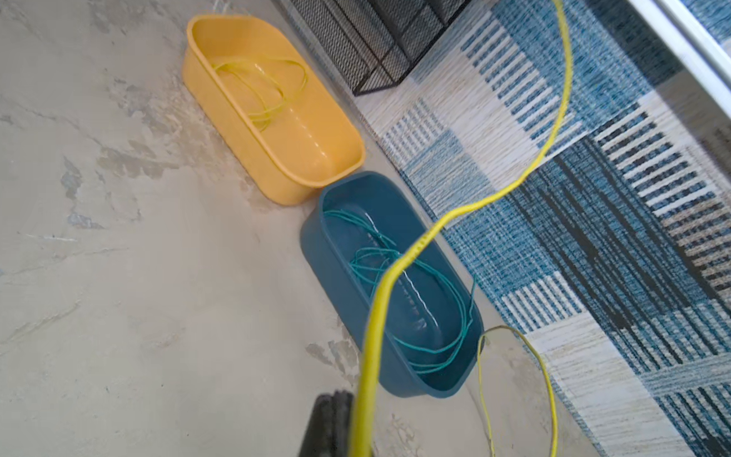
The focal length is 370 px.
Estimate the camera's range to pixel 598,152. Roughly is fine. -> 21 in.
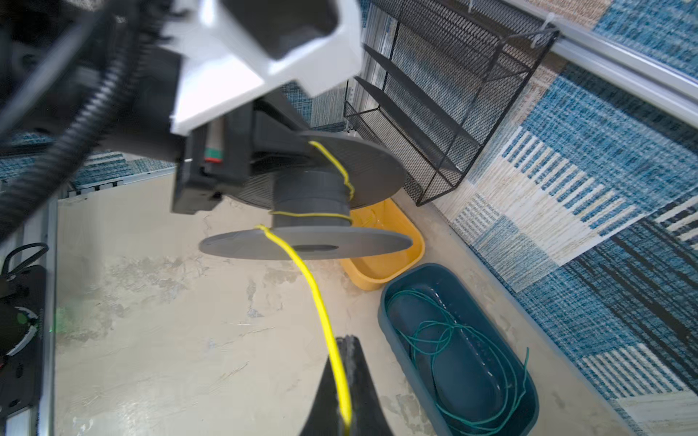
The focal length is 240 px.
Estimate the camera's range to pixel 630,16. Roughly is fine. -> 12 in.
